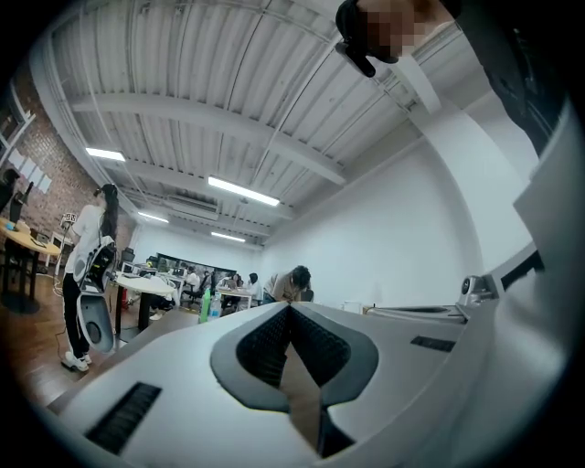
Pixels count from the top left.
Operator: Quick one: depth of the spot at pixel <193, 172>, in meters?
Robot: 2.353 meters
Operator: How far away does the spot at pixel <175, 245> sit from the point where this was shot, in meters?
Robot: 3.822 meters
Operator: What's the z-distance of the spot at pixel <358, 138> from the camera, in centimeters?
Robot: 158.7 centimeters
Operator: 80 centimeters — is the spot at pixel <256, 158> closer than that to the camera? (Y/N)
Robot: N
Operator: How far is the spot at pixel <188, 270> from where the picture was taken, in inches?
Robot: 135.8 inches
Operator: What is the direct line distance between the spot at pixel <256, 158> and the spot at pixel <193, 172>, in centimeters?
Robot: 147.6 centimeters
